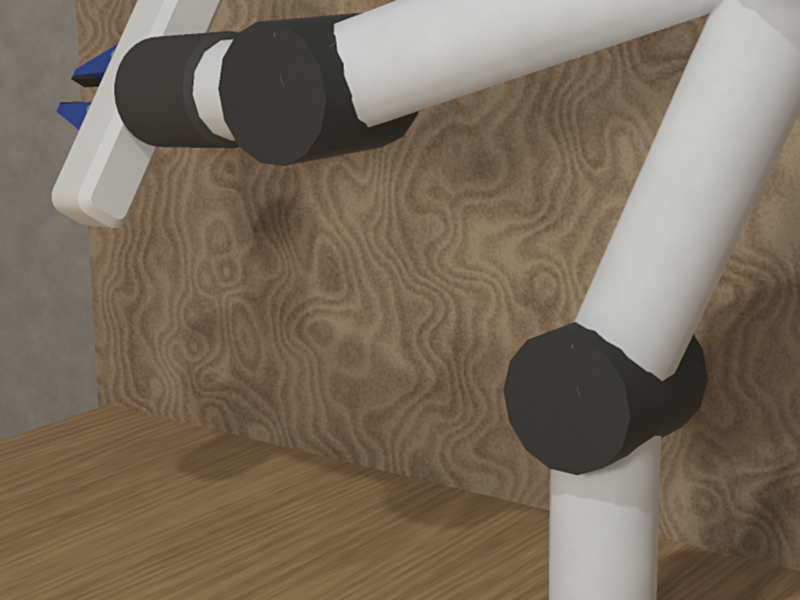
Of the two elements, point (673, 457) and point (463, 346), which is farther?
point (463, 346)

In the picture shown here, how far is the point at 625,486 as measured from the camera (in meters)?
0.74

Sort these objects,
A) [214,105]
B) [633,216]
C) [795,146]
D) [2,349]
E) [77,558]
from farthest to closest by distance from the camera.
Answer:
1. [2,349]
2. [77,558]
3. [795,146]
4. [214,105]
5. [633,216]

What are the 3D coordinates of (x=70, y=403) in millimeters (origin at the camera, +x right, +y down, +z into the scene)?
(-779, 245, 3857)

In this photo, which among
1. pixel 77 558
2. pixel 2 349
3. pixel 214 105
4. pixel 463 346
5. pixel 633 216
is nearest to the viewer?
pixel 633 216

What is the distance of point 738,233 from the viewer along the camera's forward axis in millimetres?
698

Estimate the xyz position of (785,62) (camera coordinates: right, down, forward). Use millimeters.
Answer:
(153, -94, 649)

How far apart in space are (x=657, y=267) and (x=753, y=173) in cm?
5.7

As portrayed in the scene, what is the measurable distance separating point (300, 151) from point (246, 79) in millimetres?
44

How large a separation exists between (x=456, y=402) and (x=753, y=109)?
0.43 m

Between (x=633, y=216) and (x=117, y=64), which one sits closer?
(x=633, y=216)

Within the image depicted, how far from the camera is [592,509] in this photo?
740 mm

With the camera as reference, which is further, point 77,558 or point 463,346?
point 463,346

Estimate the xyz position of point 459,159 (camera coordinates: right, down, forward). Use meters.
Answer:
(0.037, -0.087, 1.015)

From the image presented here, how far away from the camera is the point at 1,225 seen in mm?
3816

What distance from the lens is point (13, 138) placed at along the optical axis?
12.303 feet

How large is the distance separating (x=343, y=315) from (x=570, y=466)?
39.1cm

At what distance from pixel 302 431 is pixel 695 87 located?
1.769 feet

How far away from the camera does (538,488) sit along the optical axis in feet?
3.37

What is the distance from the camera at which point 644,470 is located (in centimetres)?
74.0

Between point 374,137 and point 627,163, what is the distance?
22.8 cm

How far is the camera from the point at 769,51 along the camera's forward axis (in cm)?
64.7

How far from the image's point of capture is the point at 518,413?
741 millimetres
